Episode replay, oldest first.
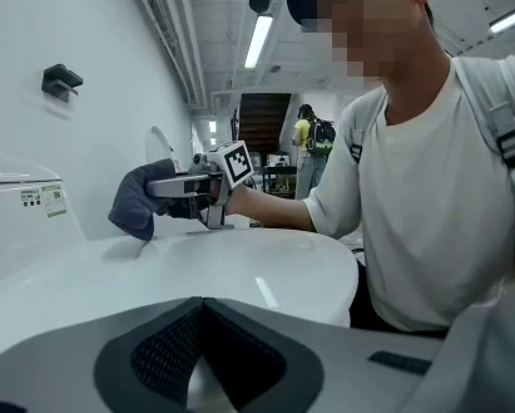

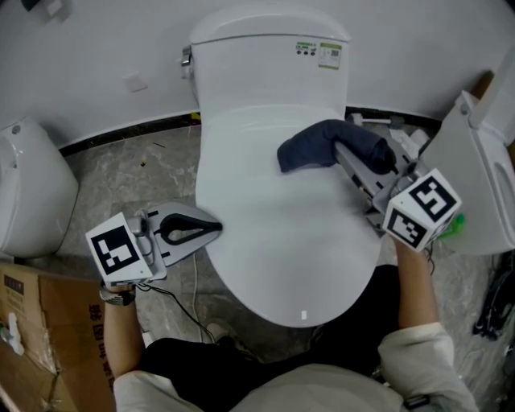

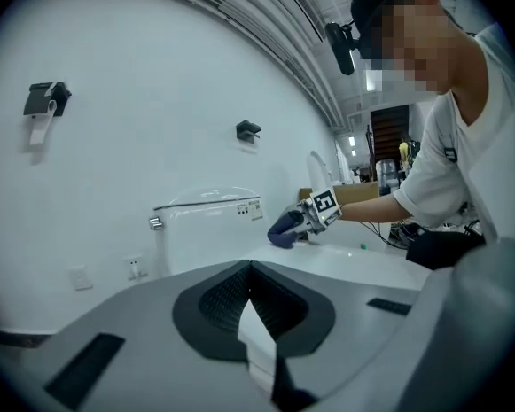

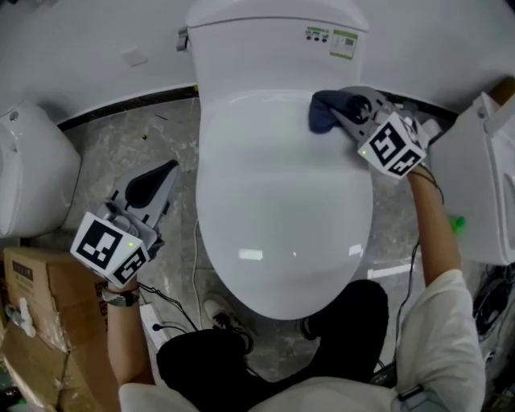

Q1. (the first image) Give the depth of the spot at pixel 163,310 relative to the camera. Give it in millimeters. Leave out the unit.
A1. 80

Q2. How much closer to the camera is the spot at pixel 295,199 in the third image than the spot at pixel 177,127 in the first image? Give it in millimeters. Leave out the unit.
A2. 1498

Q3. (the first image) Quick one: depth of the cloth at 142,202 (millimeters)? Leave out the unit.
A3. 213

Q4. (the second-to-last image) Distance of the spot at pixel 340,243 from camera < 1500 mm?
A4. yep

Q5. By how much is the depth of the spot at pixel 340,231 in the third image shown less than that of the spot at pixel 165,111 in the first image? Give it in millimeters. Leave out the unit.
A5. 1350

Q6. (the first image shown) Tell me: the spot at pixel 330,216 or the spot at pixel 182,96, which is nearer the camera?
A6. spot at pixel 330,216

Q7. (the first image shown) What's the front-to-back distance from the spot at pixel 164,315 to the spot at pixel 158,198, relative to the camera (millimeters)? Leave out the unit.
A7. 187

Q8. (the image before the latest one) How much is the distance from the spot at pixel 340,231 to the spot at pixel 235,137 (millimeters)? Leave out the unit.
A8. 981

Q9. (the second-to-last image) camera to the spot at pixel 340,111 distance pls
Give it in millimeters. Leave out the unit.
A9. 2708

